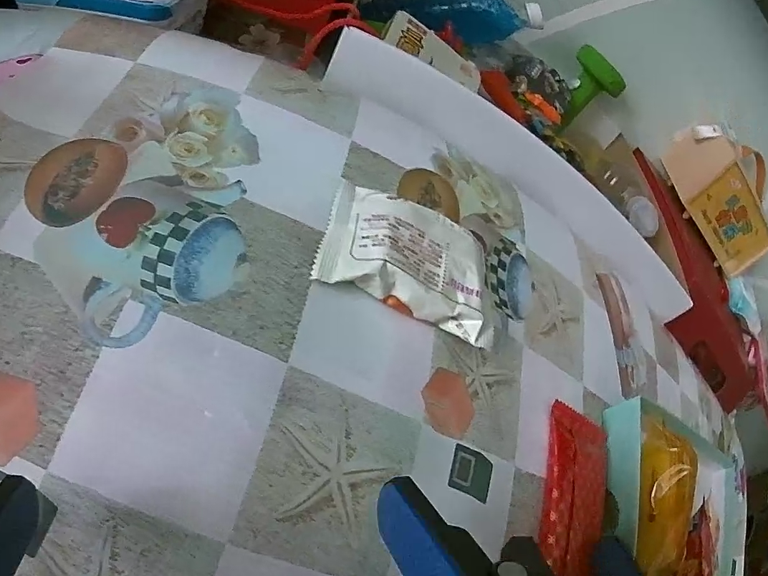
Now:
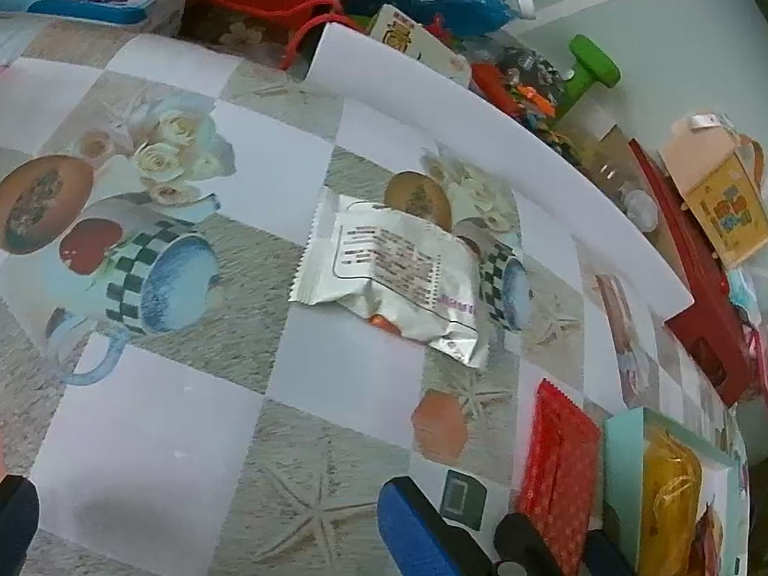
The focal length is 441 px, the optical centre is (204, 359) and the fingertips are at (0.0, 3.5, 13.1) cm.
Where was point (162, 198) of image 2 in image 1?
[193, 181]
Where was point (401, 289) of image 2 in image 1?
[413, 272]
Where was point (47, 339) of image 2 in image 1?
[84, 304]
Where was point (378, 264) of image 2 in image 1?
[392, 247]
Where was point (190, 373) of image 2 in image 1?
[218, 340]
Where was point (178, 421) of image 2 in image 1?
[206, 384]
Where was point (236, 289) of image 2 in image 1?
[261, 266]
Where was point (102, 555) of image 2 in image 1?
[131, 509]
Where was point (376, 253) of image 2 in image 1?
[390, 238]
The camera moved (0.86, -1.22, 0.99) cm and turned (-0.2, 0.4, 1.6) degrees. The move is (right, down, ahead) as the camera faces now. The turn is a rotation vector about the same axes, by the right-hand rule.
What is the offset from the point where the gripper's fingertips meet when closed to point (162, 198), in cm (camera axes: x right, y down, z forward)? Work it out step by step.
Match in image 1: (193, 181)
Lens distortion: small
With the camera's turn undone = (193, 181) rotated by (0.2, -0.4, -1.6) degrees = (185, 180)
Shift in x = 185 - 162 = 23 px
Pixels from centre = 185 - 204 = -19 px
Depth = (focal length * move right - pixels from centre * move ahead) / shift = (441 * 0.86 - (-19) * 0.99) / 23 = (379.26 - (-18.81)) / 23 = 398.07 / 23 = 17.3 cm
Right of the camera: about -1.7 cm
Down from the camera: about -6.7 cm
From the fingertips = (right, down, depth) - fingertips = (-1.7, -6.7, 17.3) - (0.0, 3.5, 13.1) = (-1.7, -10.2, 4.2) cm
Between the fingers? no
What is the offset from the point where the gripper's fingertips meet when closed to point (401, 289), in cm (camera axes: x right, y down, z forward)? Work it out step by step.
Match in image 1: (413, 272)
Lens distortion: too large to triangulate
Depth by eye: about 15.3 cm
Right of the camera: about 7.4 cm
Down from the camera: about -2.6 cm
From the fingertips = (right, down, depth) - fingertips = (7.4, -2.6, 15.3) - (0.0, 3.5, 13.1) = (7.4, -6.1, 2.2) cm
Between the fingers? no
